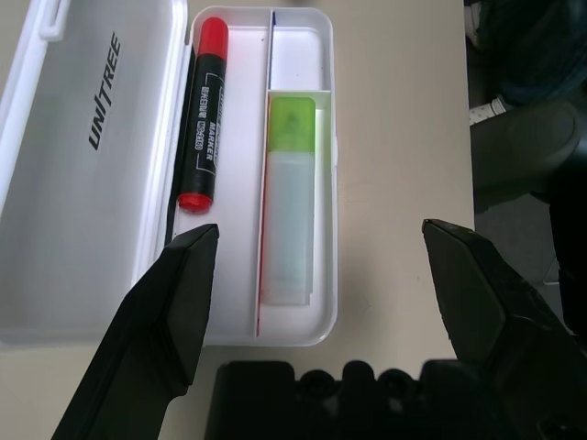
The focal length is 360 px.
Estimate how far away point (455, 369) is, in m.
0.064
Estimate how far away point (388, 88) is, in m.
0.220
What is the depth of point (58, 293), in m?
0.119
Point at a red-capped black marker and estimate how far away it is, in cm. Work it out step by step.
Position in the image: (204, 114)
Edge pixels: (188, 113), (220, 117)
Apparent size = √((220 − 188)² + (117 − 113)²) = 32 px
Real size ≈ 1.7 cm
Distance = focal length × real size ÷ apparent size = 360 × 1.7 ÷ 32 = 19.1 cm
